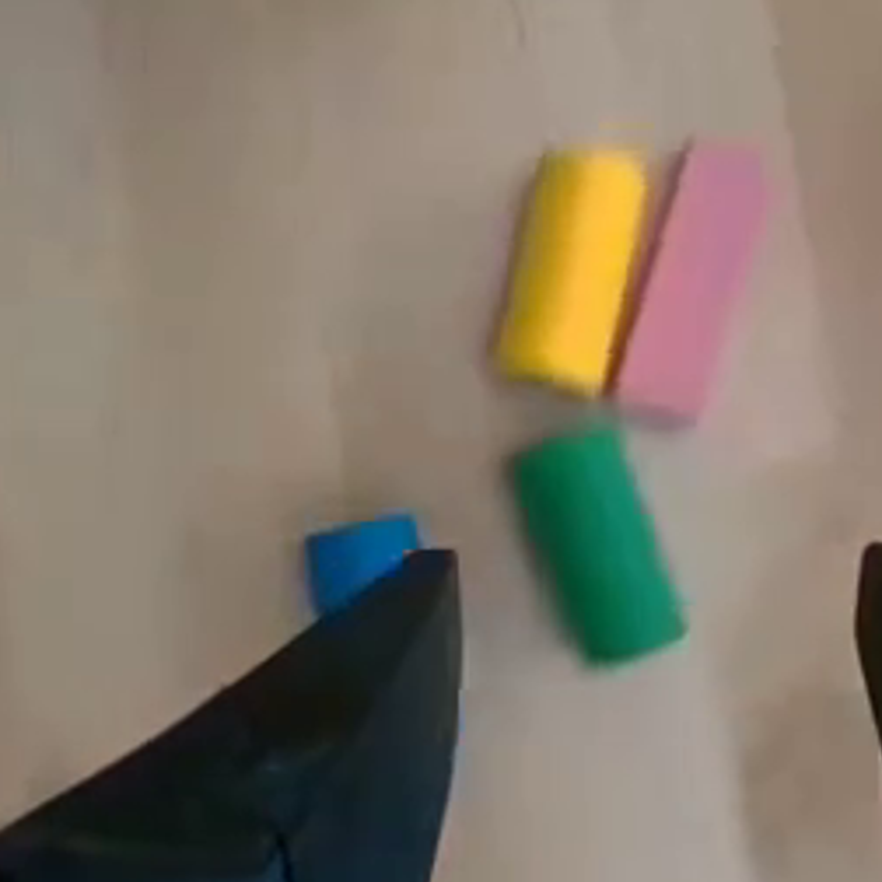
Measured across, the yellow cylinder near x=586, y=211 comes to 0.029 metres.
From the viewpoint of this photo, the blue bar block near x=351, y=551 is 0.285 metres away.
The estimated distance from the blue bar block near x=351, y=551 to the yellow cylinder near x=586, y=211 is 0.105 metres.
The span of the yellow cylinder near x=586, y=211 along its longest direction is 0.062 metres.
